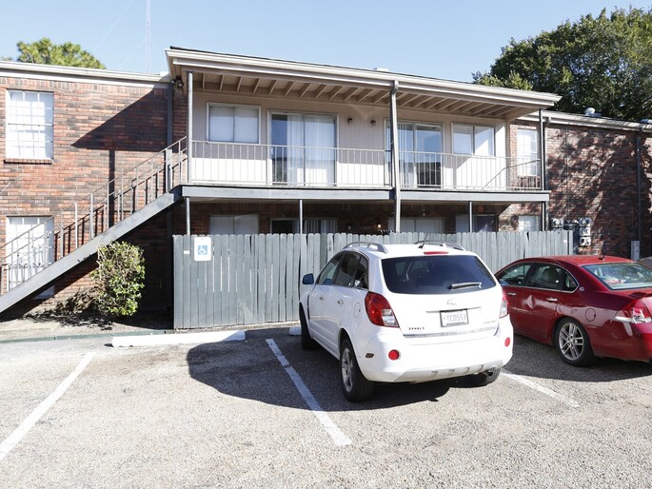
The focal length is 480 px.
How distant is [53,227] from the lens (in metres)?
11.8

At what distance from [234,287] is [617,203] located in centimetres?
1359

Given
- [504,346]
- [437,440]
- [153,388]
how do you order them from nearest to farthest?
[437,440]
[504,346]
[153,388]

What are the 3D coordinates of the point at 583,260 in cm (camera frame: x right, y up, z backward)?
(359, -22, -628)

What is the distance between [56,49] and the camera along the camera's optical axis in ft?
84.1

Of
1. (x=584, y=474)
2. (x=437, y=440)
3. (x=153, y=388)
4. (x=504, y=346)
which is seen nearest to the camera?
(x=584, y=474)

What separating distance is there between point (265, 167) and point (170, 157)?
224cm

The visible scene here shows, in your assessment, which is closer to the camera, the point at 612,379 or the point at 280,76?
the point at 612,379

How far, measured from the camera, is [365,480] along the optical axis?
3309mm

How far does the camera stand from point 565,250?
12050 millimetres

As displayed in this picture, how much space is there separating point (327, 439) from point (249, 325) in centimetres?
566

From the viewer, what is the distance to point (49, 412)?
510 cm

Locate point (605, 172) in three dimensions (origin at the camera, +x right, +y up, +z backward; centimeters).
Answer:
(966, 248, -1551)

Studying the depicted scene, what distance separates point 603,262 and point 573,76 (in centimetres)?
2624

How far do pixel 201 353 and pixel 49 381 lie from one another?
1887 millimetres

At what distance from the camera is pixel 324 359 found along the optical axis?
665cm

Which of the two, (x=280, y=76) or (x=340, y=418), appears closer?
(x=340, y=418)

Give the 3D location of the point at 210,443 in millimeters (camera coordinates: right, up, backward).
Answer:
(-942, -1660, -4094)

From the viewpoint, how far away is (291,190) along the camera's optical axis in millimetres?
10967

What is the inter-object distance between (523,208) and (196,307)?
1066 cm

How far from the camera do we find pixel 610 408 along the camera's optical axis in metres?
4.34

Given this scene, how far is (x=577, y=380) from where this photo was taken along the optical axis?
206 inches

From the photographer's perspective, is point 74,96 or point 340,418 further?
point 74,96
